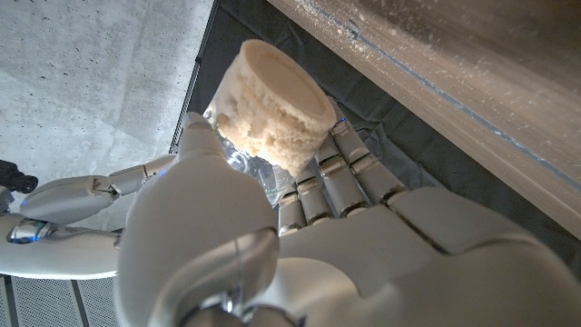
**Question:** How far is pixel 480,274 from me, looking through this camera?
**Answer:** 0.047 metres

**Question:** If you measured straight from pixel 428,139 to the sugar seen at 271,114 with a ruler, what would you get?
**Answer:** 0.469 metres

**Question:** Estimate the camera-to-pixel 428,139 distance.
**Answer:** 0.439 metres

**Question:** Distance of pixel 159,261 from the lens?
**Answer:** 0.044 metres

